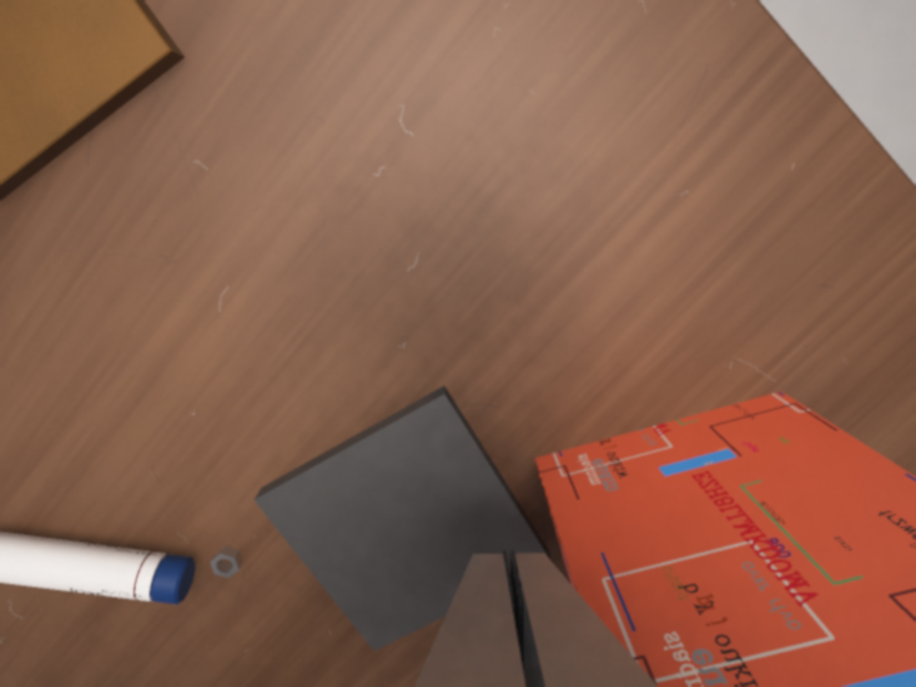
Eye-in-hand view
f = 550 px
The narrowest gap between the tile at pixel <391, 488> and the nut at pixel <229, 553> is 0.023m.
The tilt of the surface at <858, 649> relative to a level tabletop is 90°.
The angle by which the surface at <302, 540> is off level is 0°.
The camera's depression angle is 73°.
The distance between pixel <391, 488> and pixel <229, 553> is 0.070m.
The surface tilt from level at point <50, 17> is 0°.
